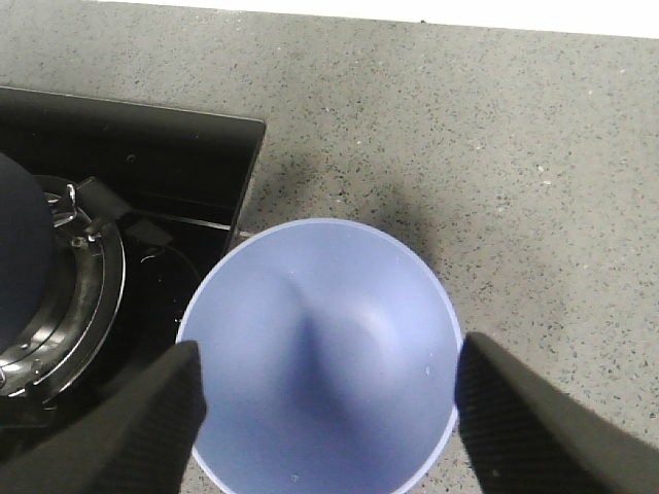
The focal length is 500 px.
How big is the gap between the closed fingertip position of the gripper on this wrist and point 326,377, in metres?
0.203

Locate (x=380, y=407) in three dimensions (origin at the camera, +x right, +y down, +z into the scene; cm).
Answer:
(2.7, 9.9, 29.3)

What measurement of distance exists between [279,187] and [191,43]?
16.7 cm

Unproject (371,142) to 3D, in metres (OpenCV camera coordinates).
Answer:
(0.028, -0.070, 0.376)

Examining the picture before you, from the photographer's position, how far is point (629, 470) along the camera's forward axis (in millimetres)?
64

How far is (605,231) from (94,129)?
1.284ft

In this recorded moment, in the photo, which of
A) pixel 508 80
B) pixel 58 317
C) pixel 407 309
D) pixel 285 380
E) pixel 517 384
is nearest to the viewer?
pixel 517 384

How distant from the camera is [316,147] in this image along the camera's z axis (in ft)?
1.254

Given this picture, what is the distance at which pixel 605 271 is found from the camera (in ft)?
1.038

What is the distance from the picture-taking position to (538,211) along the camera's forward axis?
1.104 feet

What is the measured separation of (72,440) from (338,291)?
252mm

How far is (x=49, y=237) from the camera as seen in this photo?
30.3 cm

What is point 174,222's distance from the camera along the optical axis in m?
0.374

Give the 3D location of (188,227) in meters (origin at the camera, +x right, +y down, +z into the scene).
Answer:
(-0.106, -0.006, 0.371)

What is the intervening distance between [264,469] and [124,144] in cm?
27.7

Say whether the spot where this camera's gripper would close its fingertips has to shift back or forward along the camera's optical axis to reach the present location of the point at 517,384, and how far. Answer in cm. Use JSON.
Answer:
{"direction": "back", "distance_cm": 2.8}

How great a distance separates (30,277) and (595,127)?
0.370 metres

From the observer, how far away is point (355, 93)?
0.394 meters

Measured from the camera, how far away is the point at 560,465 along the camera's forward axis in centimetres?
7.0

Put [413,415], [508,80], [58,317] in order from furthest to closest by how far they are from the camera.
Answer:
[508,80] > [58,317] > [413,415]

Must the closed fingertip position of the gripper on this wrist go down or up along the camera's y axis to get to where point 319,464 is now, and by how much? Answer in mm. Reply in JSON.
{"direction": "down", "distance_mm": 88}

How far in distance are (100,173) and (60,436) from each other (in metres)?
0.362

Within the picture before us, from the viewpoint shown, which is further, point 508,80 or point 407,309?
point 508,80

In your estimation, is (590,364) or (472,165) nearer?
(590,364)

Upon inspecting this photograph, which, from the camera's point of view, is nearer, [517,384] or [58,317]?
[517,384]

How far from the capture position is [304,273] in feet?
1.033

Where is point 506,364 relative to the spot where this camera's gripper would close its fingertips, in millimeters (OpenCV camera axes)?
(32, -7, -21)
